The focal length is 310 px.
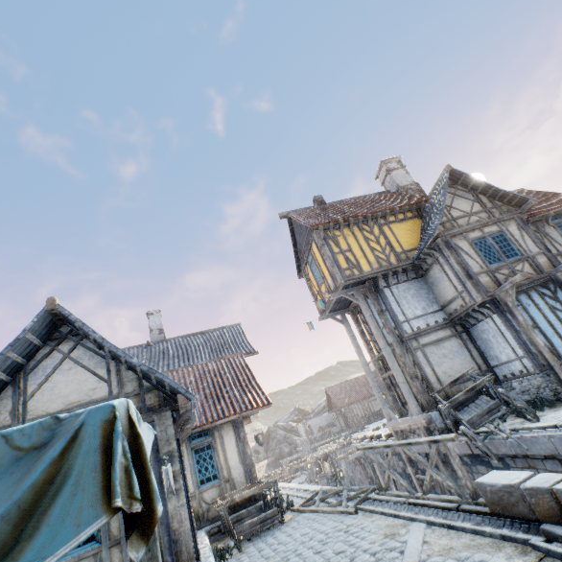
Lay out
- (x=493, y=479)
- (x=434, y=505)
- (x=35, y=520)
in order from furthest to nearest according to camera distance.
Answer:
(x=434, y=505) > (x=493, y=479) > (x=35, y=520)

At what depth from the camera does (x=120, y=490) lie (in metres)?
3.12

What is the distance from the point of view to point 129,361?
22.5 feet

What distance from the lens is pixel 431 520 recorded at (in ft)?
16.3

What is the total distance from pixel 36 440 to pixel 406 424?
12.9 meters

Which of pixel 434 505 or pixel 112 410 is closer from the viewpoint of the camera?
pixel 112 410

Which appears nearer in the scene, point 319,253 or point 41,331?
point 41,331

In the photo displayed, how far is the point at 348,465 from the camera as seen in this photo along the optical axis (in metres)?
22.9

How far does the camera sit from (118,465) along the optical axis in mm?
3222

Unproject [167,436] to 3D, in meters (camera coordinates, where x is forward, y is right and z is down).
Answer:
(6.70, -2.47, 3.41)

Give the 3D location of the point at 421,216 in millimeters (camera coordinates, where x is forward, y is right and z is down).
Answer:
(15661, 7221, -3305)

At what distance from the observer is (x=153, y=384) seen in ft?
24.2

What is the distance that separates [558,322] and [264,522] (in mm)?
12352

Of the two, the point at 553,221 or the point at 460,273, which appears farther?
the point at 553,221

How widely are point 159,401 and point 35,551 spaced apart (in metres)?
4.47

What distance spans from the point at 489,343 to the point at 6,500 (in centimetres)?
1472

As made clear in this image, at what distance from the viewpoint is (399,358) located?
45.1 ft

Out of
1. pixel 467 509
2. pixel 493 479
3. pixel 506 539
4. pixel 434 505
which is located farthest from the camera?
pixel 434 505

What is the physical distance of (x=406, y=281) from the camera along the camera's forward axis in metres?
14.4

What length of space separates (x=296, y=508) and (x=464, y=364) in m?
8.69

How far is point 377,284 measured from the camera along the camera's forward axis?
14152mm

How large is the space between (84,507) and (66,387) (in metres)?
4.82

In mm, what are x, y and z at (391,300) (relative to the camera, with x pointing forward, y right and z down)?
(13844, 5046, 905)
